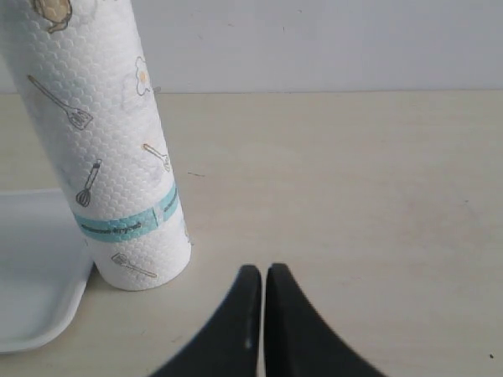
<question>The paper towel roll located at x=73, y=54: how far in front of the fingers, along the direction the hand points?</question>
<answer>0.140 meters.</answer>
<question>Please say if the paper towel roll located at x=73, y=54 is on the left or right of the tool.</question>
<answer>Left.</answer>
